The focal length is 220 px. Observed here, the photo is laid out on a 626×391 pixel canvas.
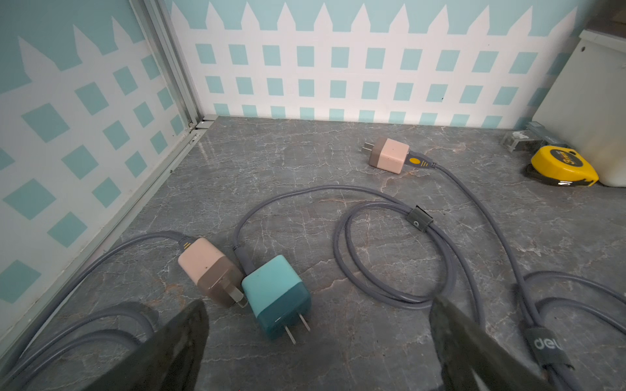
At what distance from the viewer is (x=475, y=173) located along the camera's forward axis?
304 millimetres

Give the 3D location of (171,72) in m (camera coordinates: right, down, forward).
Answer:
(-0.259, -0.195, 0.390)

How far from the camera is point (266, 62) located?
15.33 inches

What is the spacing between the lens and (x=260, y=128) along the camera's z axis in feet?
1.26

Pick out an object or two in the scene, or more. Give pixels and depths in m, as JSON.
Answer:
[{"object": "teal adapter", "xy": [275, 298], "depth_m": 0.164}]

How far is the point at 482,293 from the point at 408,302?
6.8 centimetres

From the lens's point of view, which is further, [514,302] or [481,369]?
[514,302]

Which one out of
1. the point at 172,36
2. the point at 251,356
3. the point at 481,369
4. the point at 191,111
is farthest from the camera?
the point at 191,111

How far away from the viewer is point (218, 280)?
16.8 cm

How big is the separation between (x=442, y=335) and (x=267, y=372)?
12.9 centimetres

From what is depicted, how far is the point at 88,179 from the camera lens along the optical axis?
27.9 centimetres

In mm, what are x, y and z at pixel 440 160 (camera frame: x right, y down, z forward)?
(184, -40, 322)

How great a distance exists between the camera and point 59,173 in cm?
24.9

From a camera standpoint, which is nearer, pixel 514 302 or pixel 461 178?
pixel 514 302

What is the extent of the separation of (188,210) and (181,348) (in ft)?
0.68

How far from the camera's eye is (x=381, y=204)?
0.26 meters

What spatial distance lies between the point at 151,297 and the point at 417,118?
1.551ft

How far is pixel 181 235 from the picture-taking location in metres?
0.23
